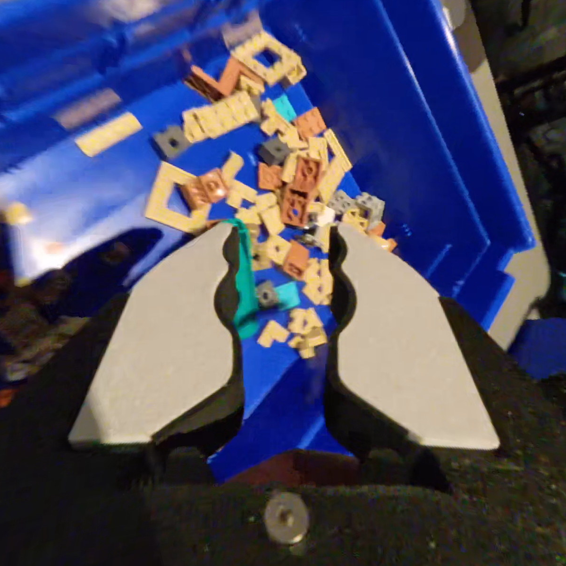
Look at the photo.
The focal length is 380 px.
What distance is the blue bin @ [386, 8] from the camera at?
19.0 centimetres
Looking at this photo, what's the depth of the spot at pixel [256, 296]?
23.2 centimetres
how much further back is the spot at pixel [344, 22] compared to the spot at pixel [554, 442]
14.2 centimetres
